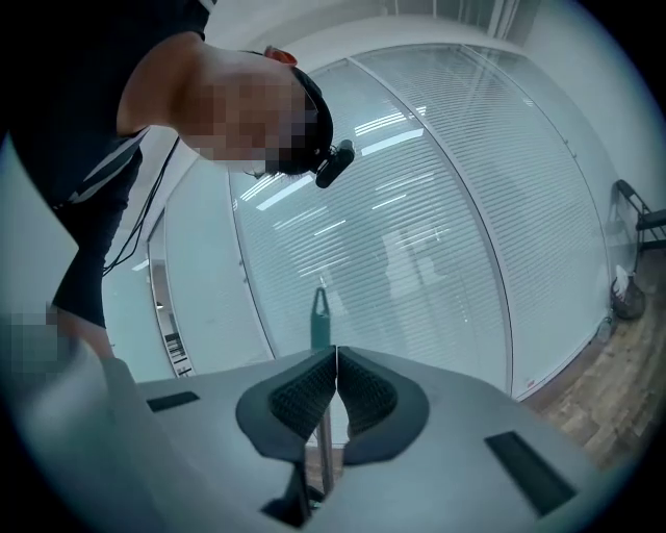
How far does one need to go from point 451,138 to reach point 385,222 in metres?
0.49

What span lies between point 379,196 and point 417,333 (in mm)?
539

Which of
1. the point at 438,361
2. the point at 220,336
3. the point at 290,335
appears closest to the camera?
the point at 438,361

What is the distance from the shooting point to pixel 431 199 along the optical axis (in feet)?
1.65

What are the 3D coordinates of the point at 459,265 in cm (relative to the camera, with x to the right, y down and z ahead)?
(45.2, -0.2, 48.2)

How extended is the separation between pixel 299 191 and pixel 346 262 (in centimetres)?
38.1

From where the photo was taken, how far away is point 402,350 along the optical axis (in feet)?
1.76

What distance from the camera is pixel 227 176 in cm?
77.5

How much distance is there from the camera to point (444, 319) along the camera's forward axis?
1.627 feet

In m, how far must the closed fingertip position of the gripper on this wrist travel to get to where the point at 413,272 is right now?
0.51

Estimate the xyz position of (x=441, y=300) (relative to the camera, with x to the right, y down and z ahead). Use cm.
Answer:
(39.0, 12.3, 50.1)

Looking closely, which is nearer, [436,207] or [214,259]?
[436,207]

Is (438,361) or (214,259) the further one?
(214,259)

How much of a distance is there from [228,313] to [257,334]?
0.22 meters

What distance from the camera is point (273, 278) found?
67.8 cm

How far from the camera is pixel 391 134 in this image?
1.754ft

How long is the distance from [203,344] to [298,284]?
2.947 ft

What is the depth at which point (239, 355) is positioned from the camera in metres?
0.74

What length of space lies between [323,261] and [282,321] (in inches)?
12.93

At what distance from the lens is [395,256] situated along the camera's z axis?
0.54 meters

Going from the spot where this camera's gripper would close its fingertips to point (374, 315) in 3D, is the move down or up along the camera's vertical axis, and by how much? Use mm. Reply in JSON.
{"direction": "down", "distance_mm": 132}

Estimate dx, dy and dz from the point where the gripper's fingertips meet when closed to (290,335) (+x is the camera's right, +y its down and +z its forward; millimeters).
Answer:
(-188, 257, 550)

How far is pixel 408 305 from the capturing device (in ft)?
1.75

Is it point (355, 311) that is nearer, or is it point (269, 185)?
point (355, 311)

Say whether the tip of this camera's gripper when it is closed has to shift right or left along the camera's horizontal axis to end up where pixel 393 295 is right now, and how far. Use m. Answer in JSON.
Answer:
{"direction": "right", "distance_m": 0.223}

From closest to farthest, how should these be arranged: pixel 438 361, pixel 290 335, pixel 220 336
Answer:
pixel 438 361 < pixel 290 335 < pixel 220 336

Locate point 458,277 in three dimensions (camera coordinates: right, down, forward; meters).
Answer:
(0.449, 0.039, 0.483)
